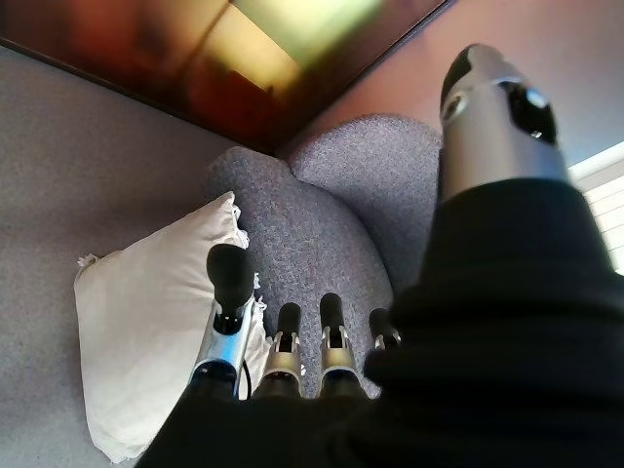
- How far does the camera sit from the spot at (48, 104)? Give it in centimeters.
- About 81.0 centimeters from the camera.
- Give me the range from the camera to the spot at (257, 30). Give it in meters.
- Approximately 1.023 meters.
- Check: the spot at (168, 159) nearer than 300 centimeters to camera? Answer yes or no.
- yes
